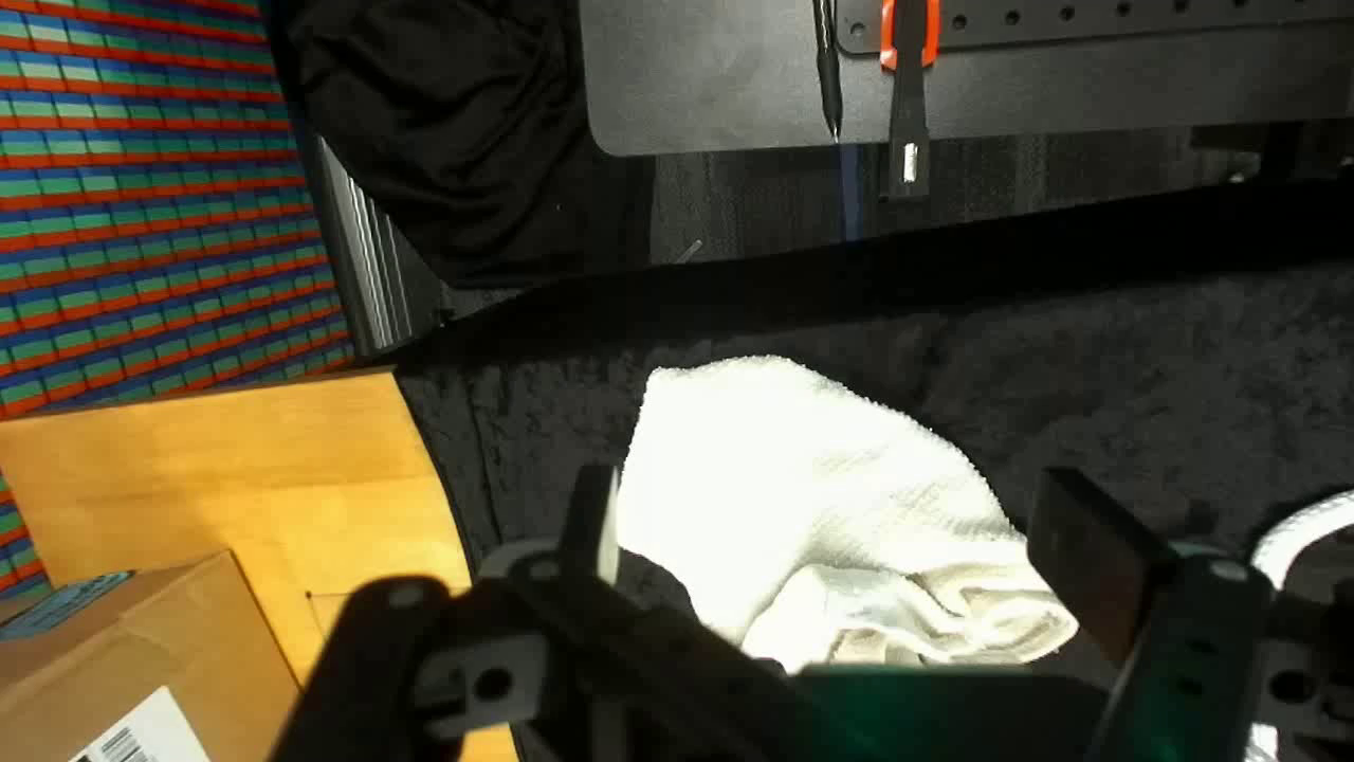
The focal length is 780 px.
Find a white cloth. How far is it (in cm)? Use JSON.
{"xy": [839, 543], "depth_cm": 39.2}
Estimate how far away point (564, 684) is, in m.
0.112
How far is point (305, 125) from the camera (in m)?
1.306
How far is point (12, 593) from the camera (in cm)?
58.8
